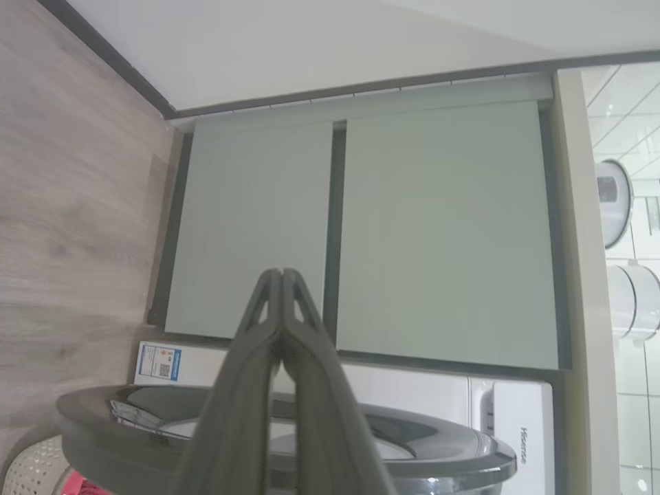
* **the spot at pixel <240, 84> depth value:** 0.795 metres
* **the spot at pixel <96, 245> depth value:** 0.671 metres
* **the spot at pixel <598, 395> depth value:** 0.552 metres
